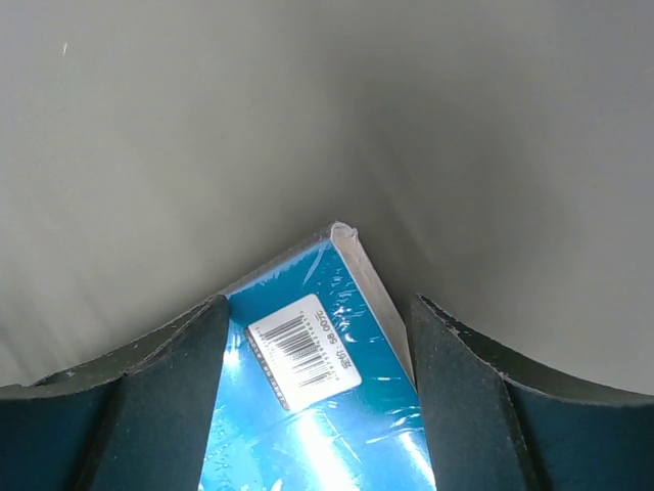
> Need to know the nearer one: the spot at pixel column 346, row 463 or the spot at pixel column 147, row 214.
spot at pixel column 346, row 463
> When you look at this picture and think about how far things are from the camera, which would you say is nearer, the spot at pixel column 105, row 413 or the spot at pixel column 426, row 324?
spot at pixel column 105, row 413
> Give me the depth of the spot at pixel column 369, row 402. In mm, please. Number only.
140
